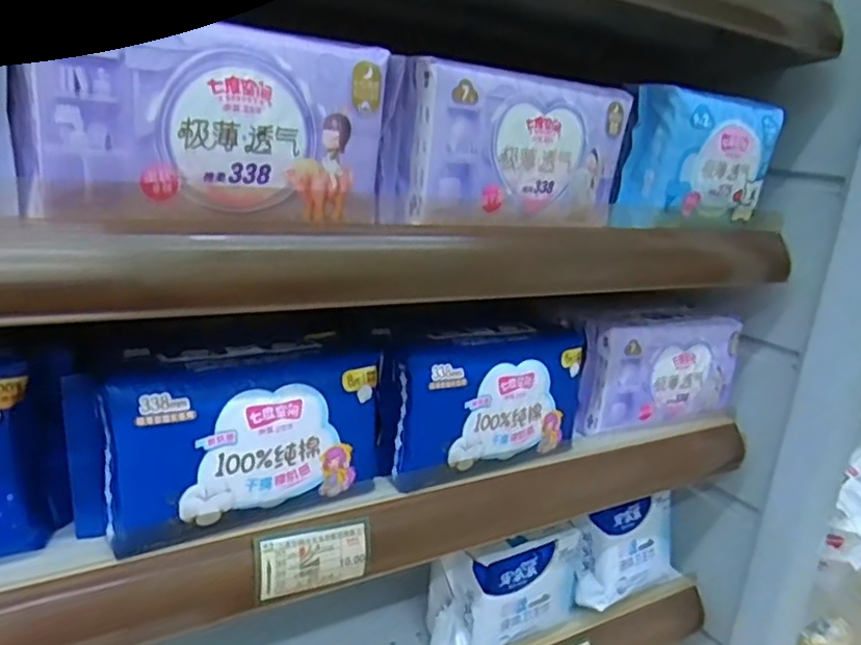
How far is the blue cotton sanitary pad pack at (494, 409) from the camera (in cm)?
43.2
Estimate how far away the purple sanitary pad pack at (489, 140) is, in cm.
38.4
